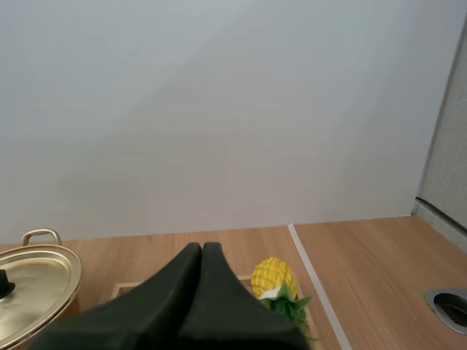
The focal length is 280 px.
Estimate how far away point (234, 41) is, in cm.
41.6
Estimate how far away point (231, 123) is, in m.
0.468
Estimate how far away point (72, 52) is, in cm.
40.3
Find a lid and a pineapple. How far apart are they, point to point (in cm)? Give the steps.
Lid: pixel (41, 277), depth ≈ 34.8 cm
Pineapple: pixel (273, 271), depth ≈ 35.5 cm
Difference in the image plane ≈ 28.9 cm
Depth difference = 35.5 − 34.8 = 0.7 cm
Total distance = √(difference in the image plane² + depth difference²) = √(28.9² + 0.7²) = 28.9 cm
